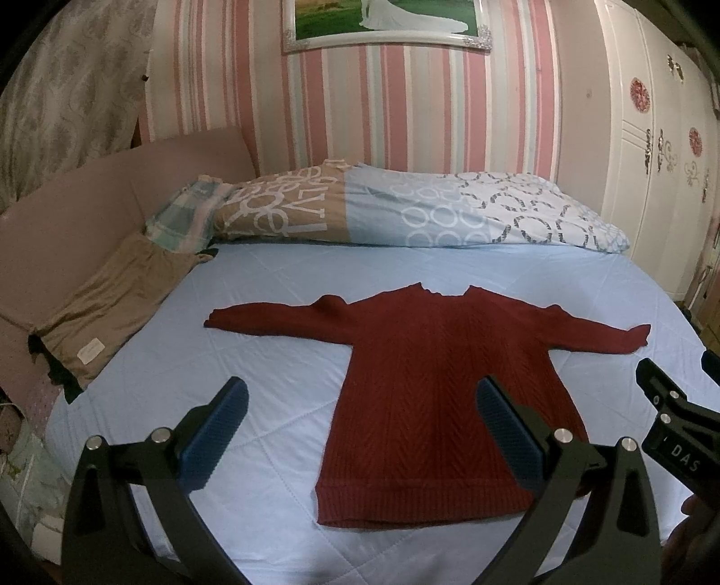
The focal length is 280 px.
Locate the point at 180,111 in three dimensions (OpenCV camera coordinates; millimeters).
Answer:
(-1031, -1055, 1070)

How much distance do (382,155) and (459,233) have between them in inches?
41.94

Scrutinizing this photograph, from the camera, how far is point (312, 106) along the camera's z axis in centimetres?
150.3

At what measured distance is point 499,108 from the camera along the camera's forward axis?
1.325 metres

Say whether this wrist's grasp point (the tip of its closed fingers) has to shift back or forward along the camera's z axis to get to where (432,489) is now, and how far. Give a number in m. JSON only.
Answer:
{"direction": "forward", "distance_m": 0.150}

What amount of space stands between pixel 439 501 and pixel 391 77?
76.67 inches

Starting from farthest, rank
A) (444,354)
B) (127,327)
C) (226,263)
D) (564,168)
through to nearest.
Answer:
(564,168) → (226,263) → (127,327) → (444,354)

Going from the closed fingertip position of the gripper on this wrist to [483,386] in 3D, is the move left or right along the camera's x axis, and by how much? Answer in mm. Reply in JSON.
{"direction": "right", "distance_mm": 52}

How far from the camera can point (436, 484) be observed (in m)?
0.286

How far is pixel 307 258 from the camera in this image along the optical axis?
0.885 meters

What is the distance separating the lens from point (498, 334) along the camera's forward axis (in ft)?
1.724

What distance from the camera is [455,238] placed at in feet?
2.889

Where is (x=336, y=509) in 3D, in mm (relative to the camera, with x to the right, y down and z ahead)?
(-28, 259, 262)

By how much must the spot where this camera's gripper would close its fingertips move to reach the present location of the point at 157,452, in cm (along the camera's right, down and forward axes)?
(-5.9, 1.1, -7.6)

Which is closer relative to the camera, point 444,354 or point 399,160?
point 444,354

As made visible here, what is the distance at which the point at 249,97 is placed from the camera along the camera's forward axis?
1477mm

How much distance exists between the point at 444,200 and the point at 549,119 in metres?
1.346

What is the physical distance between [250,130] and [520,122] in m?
1.871

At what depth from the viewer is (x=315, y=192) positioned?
3.215 feet

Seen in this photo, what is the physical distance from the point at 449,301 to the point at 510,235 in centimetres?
44.0

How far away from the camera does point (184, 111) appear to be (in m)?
1.107

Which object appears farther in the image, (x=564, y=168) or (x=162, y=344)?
(x=564, y=168)

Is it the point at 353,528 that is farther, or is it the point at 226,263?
the point at 226,263

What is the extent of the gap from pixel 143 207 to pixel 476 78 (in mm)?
1987

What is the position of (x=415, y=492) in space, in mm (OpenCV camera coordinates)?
(69, 248, 278)

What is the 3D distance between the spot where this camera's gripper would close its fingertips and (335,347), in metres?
0.420

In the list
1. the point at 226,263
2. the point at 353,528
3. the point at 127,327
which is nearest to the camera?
the point at 353,528
